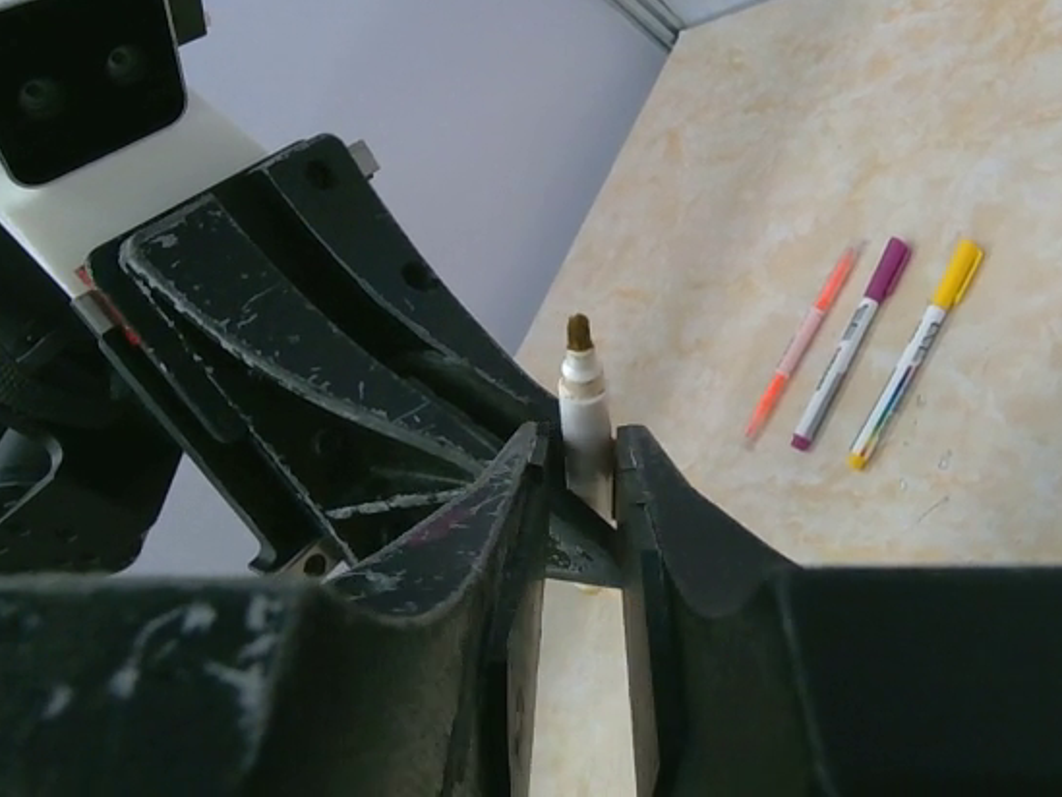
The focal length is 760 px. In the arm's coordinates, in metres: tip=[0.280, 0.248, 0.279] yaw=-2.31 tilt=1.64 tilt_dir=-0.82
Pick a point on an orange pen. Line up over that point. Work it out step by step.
Orange pen: pixel (801, 341)
Going straight down, the gripper lands at: (586, 441)
Offset right in the picture ≈ -0.071 m (measured parallel to the ground, though from here the point appears right of the landing spot)
Offset up in the picture ≈ 0.257 m
Picture right, in the arm's axes = (cos(yaw), sin(yaw)) = (cos(-2.31), sin(-2.31)) = (-0.674, -0.739)
Picture up, in the arm's axes = (-sin(yaw), cos(yaw)) = (0.739, -0.674)
Move = offset right × picture right + offset up × picture up = -0.071 × (-0.674, -0.739) + 0.257 × (0.739, -0.674) = (0.238, -0.121) m
New position = tip + move = (0.280, 0.248) + (0.238, -0.121) = (0.518, 0.127) m
Length of the move = √(0.238² + (-0.121)²) = 0.267 m
Lined up before the move (within 0.02 m)? 0.267 ≥ 0.02, so no
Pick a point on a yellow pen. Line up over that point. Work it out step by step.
Yellow pen: pixel (956, 279)
Going straight down, the gripper lands at: (586, 441)
Offset right in the picture ≈ 0.030 m
Offset up in the picture ≈ 0.226 m
Picture right, in the arm's axes = (cos(yaw), sin(yaw)) = (cos(-2.31), sin(-2.31)) = (-0.674, -0.739)
Picture up, in the arm's axes = (-sin(yaw), cos(yaw)) = (0.739, -0.674)
Move = offset right × picture right + offset up × picture up = 0.030 × (-0.674, -0.739) + 0.226 × (0.739, -0.674) = (0.147, -0.174) m
New position = tip + move = (0.280, 0.248) + (0.147, -0.174) = (0.427, 0.074) m
Length of the move = √(0.147² + (-0.174)²) = 0.228 m
Lined up before the move (within 0.02 m)? 0.228 ≥ 0.02, so no
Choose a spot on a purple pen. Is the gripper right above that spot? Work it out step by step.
Purple pen: pixel (896, 256)
Going straight down, the gripper lands at: (586, 441)
Offset right in the picture ≈ 0.007 m
Offset up in the picture ≈ 0.266 m
Picture right, in the arm's axes = (cos(yaw), sin(yaw)) = (cos(-2.31), sin(-2.31)) = (-0.674, -0.739)
Picture up, in the arm's axes = (-sin(yaw), cos(yaw)) = (0.739, -0.674)
Move = offset right × picture right + offset up × picture up = 0.007 × (-0.674, -0.739) + 0.266 × (0.739, -0.674) = (0.192, -0.184) m
New position = tip + move = (0.280, 0.248) + (0.192, -0.184) = (0.472, 0.064) m
Length of the move = √(0.192² + (-0.184)²) = 0.266 m
Lined up (within 0.02 m)? 0.266 ≥ 0.02, so no
